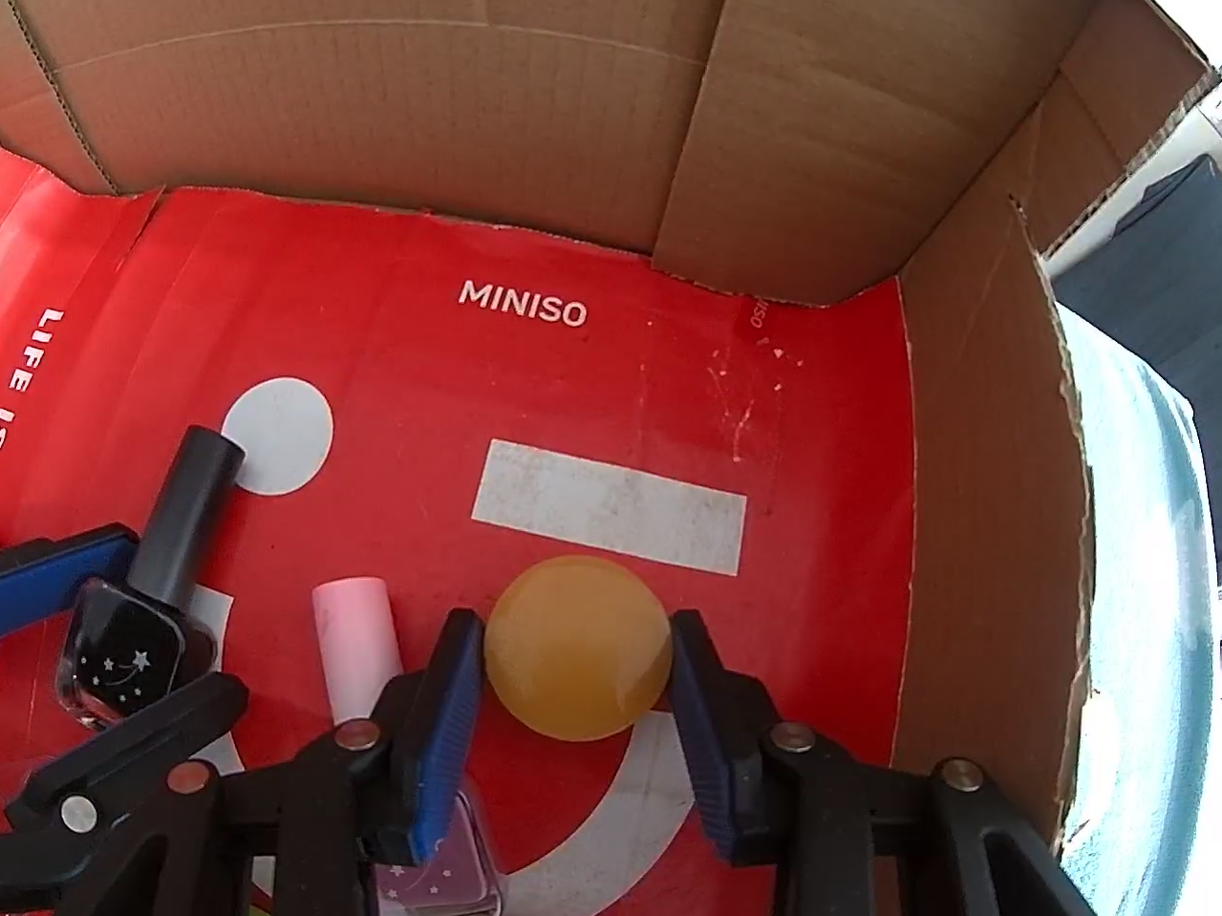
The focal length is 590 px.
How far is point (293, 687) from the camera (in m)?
0.118
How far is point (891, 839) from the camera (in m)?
0.062
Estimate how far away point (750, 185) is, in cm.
12.3
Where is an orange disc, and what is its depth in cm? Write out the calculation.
Pixel: (578, 636)
Endpoints: (577, 555), (577, 740)
Span in pixels = 740 - 555 = 185 px
Physical span ≈ 3.8 cm
Distance from the camera = focal length * physical span / span in pixels = 590 * 3.8 / 185 = 12.1 cm
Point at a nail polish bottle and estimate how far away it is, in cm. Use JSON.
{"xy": [451, 895], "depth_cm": 9.0}
